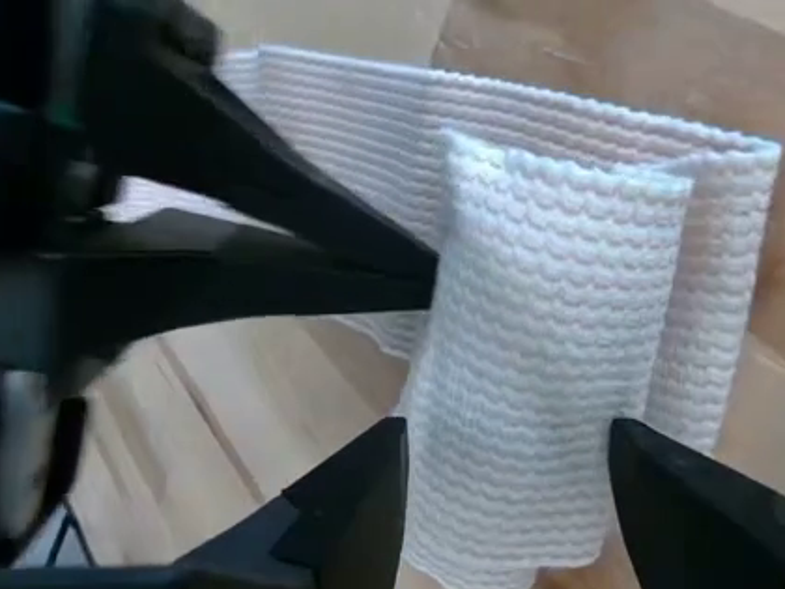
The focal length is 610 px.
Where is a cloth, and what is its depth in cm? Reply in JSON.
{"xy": [584, 202], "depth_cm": 10.3}
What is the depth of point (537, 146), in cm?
13.1
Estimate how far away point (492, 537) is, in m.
0.13
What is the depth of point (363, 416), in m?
0.19
